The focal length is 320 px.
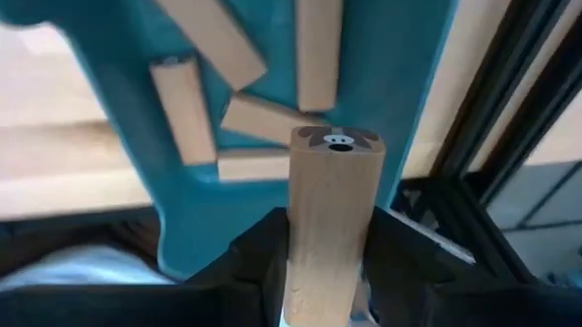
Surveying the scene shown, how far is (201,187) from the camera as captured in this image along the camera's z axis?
244 millimetres

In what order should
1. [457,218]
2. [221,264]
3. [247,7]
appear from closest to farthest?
[221,264] < [247,7] < [457,218]

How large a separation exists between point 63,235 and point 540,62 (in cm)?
41.6

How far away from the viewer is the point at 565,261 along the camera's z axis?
8.203 feet

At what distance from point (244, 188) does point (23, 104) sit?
0.497 ft

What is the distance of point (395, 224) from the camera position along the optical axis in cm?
8.7

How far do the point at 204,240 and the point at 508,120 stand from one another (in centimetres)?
26.4

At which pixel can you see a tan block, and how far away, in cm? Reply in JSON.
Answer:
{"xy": [331, 211], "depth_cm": 8.7}

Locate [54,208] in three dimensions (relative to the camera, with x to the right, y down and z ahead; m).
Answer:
(-0.198, 0.038, 0.267)

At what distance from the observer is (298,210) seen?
87 mm

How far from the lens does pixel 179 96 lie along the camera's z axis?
0.185 metres

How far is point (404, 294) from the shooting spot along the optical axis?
68 mm

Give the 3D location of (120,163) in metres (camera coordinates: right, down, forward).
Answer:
(-0.128, 0.000, 0.240)

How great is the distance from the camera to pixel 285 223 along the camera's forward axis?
0.089 meters

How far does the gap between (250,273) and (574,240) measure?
10.134 ft

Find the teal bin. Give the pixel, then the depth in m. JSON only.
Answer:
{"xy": [401, 74], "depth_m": 0.143}

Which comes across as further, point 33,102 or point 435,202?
point 435,202

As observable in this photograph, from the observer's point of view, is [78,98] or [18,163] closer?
[78,98]

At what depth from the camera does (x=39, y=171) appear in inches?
9.27
